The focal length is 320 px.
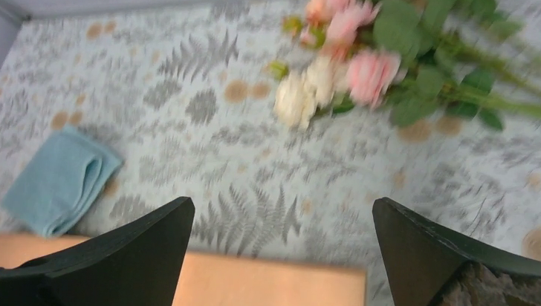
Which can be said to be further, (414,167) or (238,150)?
(238,150)

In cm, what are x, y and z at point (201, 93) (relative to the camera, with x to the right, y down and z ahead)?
(-11.1, -9.5, 52.3)

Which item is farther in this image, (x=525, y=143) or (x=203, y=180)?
(x=203, y=180)

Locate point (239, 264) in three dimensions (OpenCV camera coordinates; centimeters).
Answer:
(-3.8, 13.8, 39.5)

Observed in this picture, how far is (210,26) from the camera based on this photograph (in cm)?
57.1

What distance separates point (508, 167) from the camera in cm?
34.0

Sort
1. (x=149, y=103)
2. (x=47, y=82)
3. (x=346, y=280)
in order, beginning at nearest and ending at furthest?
1. (x=346, y=280)
2. (x=149, y=103)
3. (x=47, y=82)

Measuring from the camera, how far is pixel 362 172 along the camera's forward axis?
0.39 metres

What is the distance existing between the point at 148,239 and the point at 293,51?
1.433ft

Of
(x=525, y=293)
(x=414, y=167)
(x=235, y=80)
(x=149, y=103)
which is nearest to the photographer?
(x=525, y=293)

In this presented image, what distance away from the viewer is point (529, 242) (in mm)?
310

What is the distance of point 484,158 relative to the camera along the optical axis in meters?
0.35

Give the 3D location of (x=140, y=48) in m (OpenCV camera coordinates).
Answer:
(-0.241, -0.193, 0.610)

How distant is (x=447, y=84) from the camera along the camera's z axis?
0.35 m

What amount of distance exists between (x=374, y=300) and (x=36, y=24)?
0.89 m

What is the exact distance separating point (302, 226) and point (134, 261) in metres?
0.32

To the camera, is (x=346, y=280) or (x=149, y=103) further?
(x=149, y=103)

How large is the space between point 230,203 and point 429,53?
0.32m

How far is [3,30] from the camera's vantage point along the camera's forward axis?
77.3 centimetres

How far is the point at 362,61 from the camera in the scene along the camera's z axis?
362 millimetres

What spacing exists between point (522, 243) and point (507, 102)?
0.500 feet

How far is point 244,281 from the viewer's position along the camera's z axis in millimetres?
387

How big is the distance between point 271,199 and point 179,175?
0.494ft
